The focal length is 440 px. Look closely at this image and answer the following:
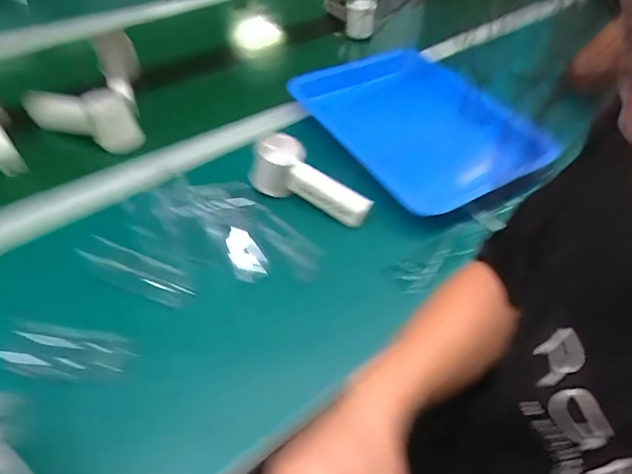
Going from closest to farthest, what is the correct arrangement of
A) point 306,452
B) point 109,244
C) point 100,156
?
point 306,452 → point 109,244 → point 100,156

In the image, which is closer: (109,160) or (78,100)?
(78,100)

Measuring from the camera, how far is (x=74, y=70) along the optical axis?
2.689ft

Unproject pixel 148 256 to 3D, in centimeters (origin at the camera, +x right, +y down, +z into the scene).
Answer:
(-16.9, 2.0, 44.8)

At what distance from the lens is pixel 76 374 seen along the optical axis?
15.37 inches

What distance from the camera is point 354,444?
0.902 ft

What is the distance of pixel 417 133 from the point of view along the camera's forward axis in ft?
2.653

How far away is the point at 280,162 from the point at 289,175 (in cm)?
1.9

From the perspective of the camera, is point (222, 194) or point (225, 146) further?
point (225, 146)

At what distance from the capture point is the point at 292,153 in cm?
52.4

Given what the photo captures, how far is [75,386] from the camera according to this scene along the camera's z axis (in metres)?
0.389

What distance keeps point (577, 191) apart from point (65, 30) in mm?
892

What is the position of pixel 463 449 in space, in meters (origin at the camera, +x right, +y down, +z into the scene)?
(0.143, 0.206, 0.428)

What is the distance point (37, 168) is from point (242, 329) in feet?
1.467

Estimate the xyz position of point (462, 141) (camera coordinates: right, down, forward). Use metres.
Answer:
(0.288, -0.188, 0.872)

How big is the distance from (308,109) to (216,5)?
1.454 ft

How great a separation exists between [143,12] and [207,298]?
668 mm

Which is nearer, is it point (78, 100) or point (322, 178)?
point (322, 178)

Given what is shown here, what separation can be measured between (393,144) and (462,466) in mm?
527

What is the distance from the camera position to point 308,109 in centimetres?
66.9

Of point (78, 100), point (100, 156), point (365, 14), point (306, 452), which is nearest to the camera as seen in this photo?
point (306, 452)

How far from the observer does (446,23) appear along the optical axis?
1.500 metres

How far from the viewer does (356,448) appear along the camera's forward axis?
0.273 meters
